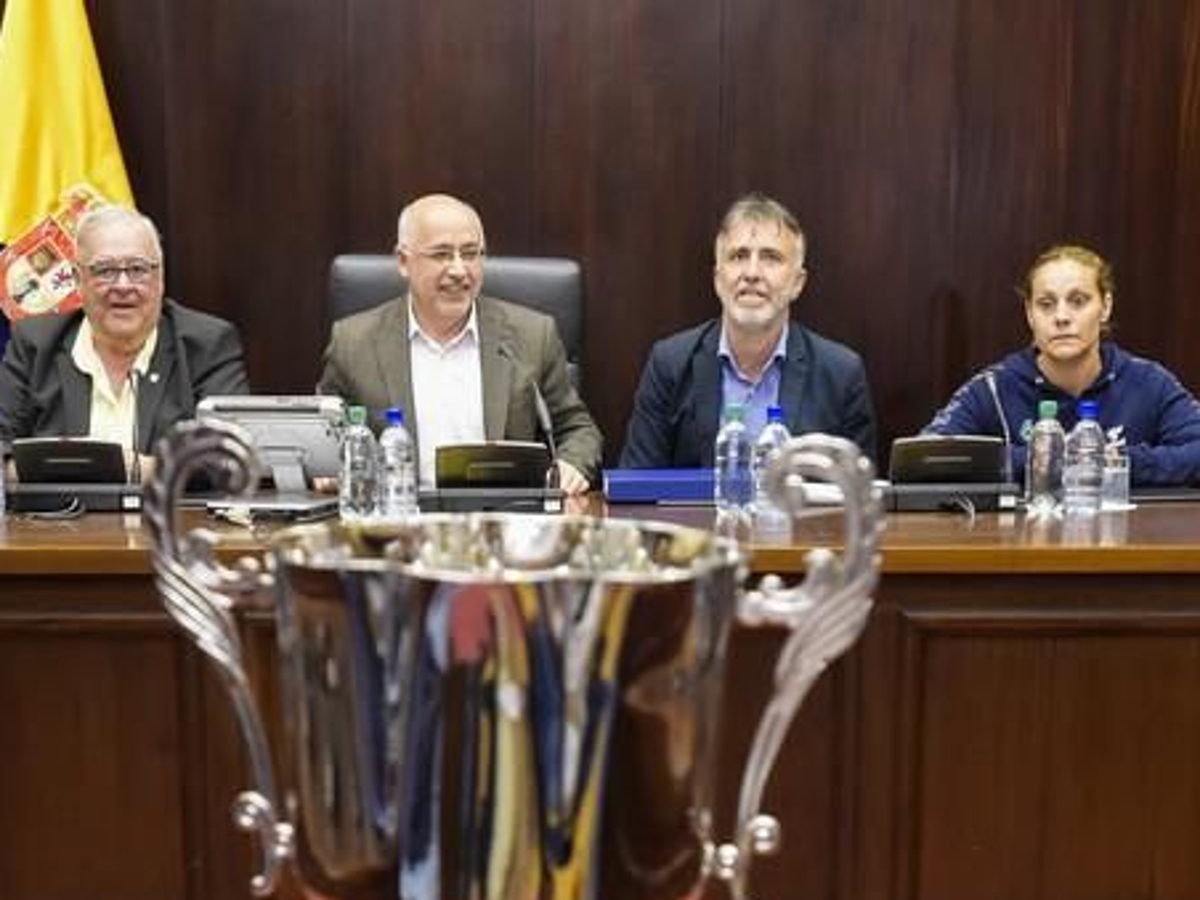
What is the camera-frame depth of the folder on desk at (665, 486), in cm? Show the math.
Edges: (602, 486), (714, 486)
Actual size across the line of sight ≈ 18.8 cm
Size in pixels = 714 - 602 = 112 px
Focal length ≈ 1680 px
Distance = focal length · actual size / size in pixels = 1680 · 18.8 / 112 = 282.0 cm
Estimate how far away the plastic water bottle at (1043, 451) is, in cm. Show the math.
Edges: (1046, 399), (1043, 515)
Actual size across the line of sight ≈ 18.6 cm
Size in pixels = √((1046 - 1043)² + (515 - 399)²) = 116 px
Distance = focal length · actual size / size in pixels = 1680 · 18.6 / 116 = 269.4 cm
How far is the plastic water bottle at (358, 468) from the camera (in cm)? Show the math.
Edges: (359, 405), (359, 516)
Actual size across the line of sight ≈ 17.4 cm
Size in pixels = 516 - 405 = 111 px
Distance = focal length · actual size / size in pixels = 1680 · 17.4 / 111 = 263.4 cm
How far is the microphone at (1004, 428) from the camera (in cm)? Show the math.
Edges: (986, 370), (1011, 478)
Actual size across the line of sight ≈ 18.3 cm
Size in pixels = √((1011 - 986)² + (478 - 370)²) = 111 px
Distance = focal length · actual size / size in pixels = 1680 · 18.3 / 111 = 277.0 cm
